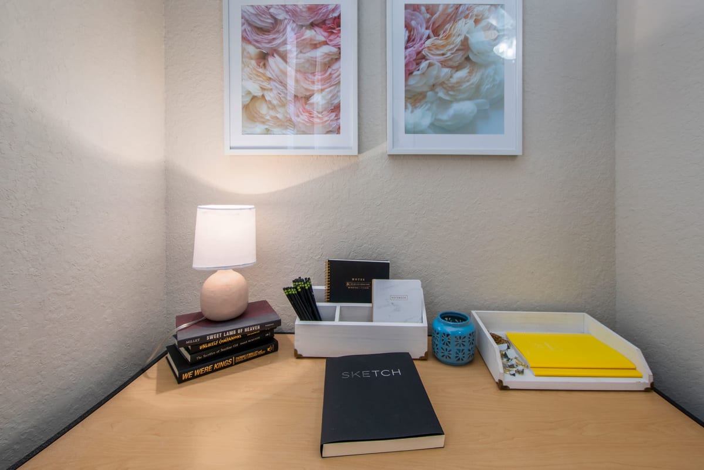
Question: Find the distance between the surface at (x=266, y=123) and the yellow folder at (x=568, y=352). Measure in cm.
Answer: The straight-line distance between the surface at (x=266, y=123) and the yellow folder at (x=568, y=352) is 85.2 cm.

Question: What's the depth of the spiral notebook at (x=352, y=279) in this frame? Measure in cm.
Answer: The photo places the spiral notebook at (x=352, y=279) at a depth of 90.2 cm.

Question: So how far away from us is the dark red book at (x=227, y=327) in this picture? Measure in cm.
Answer: From where the picture was taken, the dark red book at (x=227, y=327) is about 78.1 cm away.

Question: Please determine how far apart the black book at (x=376, y=406) and the spiral notebook at (x=352, y=279) are. Measure in cm.
Answer: The direct distance between the black book at (x=376, y=406) and the spiral notebook at (x=352, y=279) works out to 33.2 cm.

Question: Range to the yellow folder at (x=568, y=352)? Measure in cm.
Answer: The range from the camera to the yellow folder at (x=568, y=352) is 78.4 cm.

Question: Say how far the dark red book at (x=227, y=327) is from the table lamp at (x=224, y=255). Measure in cm.
Answer: The 3D distance between the dark red book at (x=227, y=327) and the table lamp at (x=224, y=255) comes to 14.7 cm.

Question: What distance separates the table lamp at (x=224, y=255) from the camera? Measure in cm.
Answer: Along the camera's viewing axis, the table lamp at (x=224, y=255) is 79.1 cm out.

